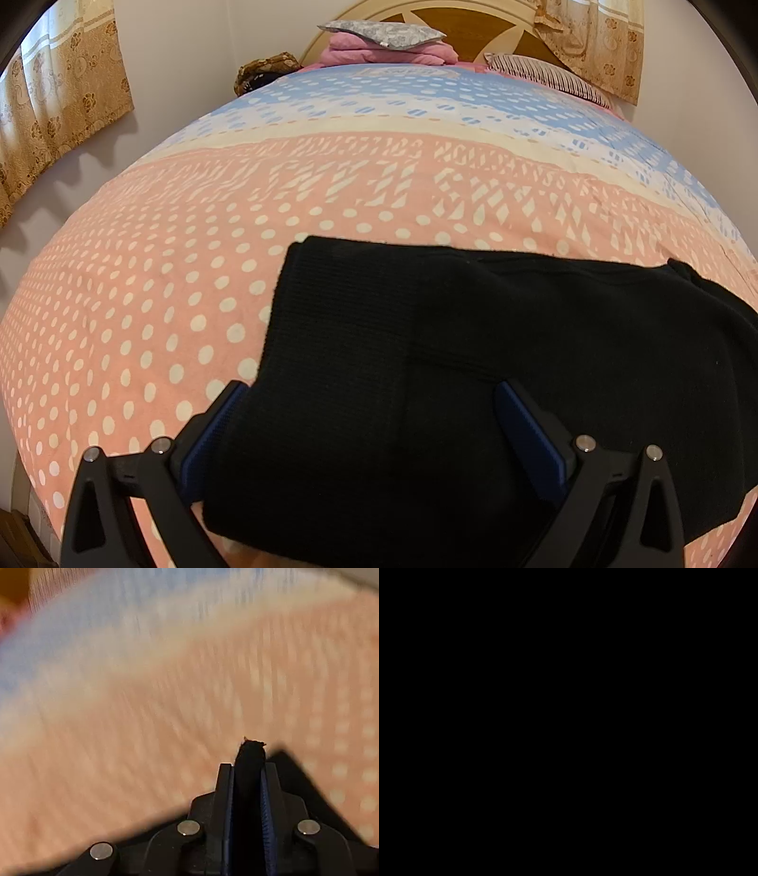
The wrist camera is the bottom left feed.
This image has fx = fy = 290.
Q1. depth check: the point at [230, 568] vs the point at [223, 734], which is farther
A1. point at [230, 568]

Q2. Of the two, the point at [119, 674] and the point at [165, 717], which is closest to the camera?
A2. point at [165, 717]

Q3. Determine whether the point at [120, 859] is positioned farther from the camera than the point at [329, 713].
A3. No

Q4. Estimate the camera's range to the point at [100, 711]. (in m) Number only.
A4. 0.332

Q5. Give the 3D distance separating the point at [165, 717] and the point at [223, 734]. (in m) Number only.
A5. 0.067

